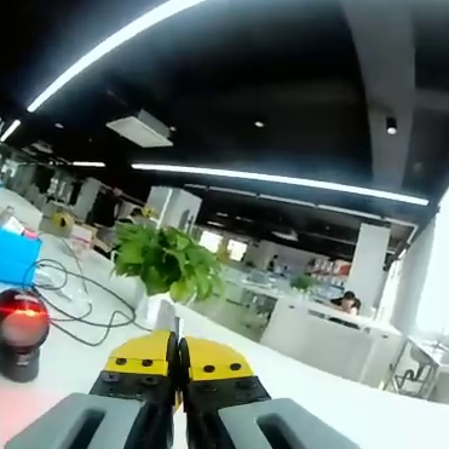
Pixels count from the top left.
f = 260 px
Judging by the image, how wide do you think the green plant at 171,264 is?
about 192 mm

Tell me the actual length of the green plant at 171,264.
about 325 mm

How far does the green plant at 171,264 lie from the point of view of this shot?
about 731 mm

